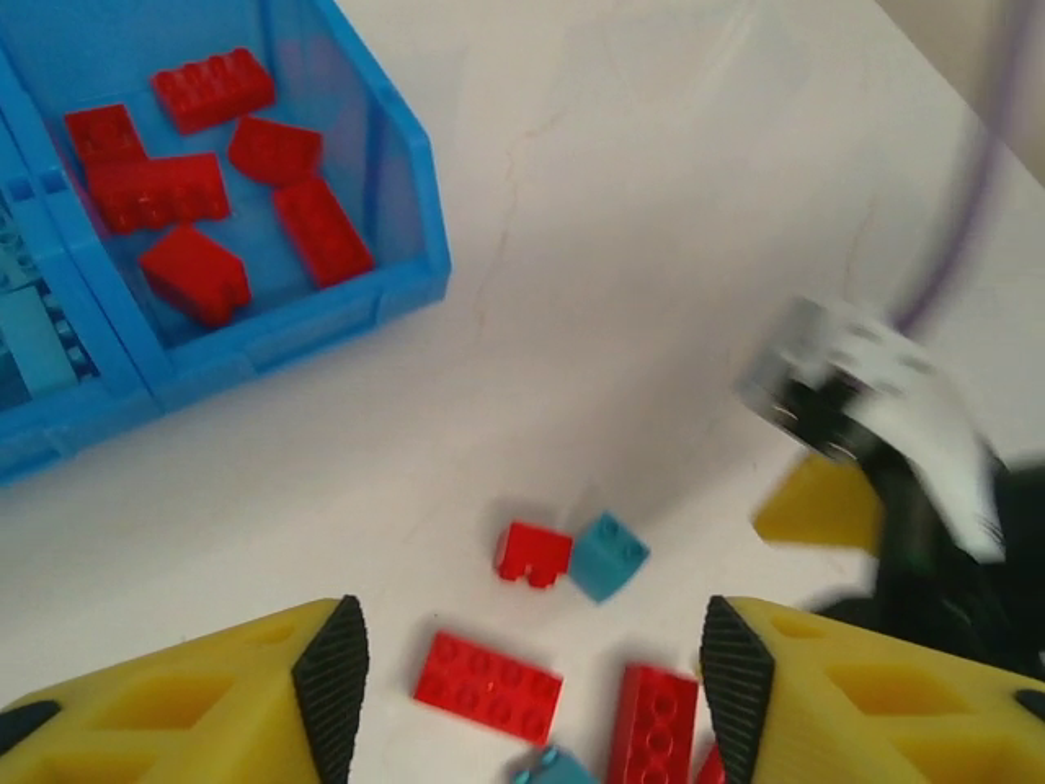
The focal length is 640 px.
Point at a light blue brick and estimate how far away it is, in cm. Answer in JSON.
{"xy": [608, 556], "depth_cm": 31.9}
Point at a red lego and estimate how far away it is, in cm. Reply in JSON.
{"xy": [474, 681], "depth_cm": 28.9}
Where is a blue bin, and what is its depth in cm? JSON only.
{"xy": [74, 56], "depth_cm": 35.5}
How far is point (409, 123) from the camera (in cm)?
29.3
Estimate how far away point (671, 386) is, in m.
0.401
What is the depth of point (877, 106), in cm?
57.8
